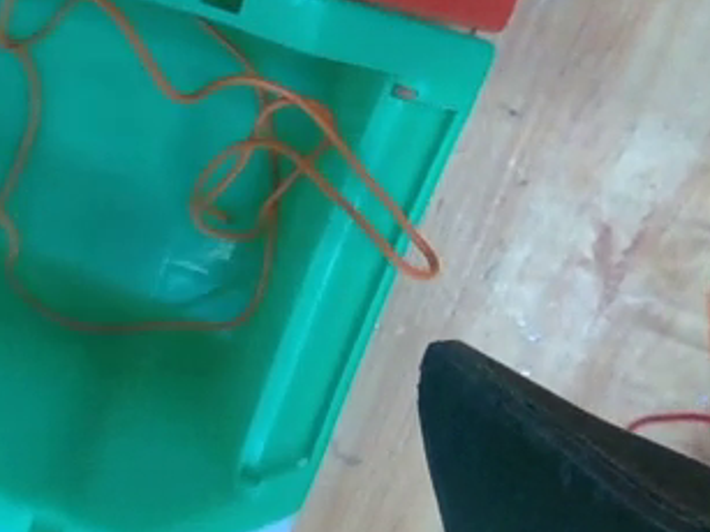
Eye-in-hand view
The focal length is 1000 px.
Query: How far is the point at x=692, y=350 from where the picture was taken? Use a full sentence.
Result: The point at x=692, y=350 sits 28 cm from the camera.
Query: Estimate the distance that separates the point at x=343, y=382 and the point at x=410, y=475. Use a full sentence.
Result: As the crow flies, the point at x=343, y=382 to the point at x=410, y=475 is 6 cm.
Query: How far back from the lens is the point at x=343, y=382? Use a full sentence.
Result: Looking through the camera, the point at x=343, y=382 is about 24 cm away.
